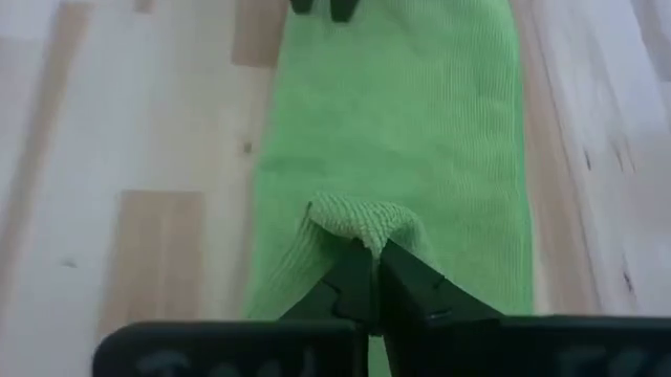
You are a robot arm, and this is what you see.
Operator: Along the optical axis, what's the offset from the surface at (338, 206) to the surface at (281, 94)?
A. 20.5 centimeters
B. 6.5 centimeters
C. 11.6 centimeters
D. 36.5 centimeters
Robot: B
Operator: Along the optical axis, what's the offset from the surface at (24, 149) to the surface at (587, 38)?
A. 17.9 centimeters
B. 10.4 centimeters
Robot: B
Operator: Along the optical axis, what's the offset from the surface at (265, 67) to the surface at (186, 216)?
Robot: -3.1 centimeters
